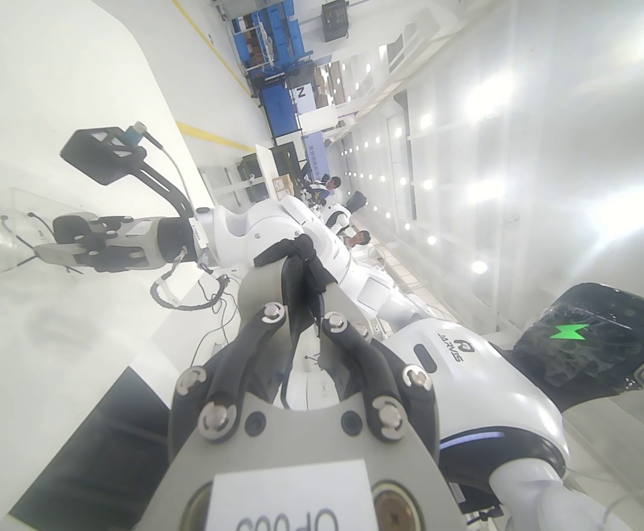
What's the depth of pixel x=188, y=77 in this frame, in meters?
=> 2.398 meters
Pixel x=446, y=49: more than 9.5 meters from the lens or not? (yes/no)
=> no
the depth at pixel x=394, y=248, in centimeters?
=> 651.2 centimeters
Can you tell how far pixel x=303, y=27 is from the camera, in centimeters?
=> 439.2 centimeters
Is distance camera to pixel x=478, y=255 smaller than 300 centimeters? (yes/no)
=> no
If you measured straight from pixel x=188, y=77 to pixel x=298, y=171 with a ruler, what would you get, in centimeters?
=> 152.3 centimeters
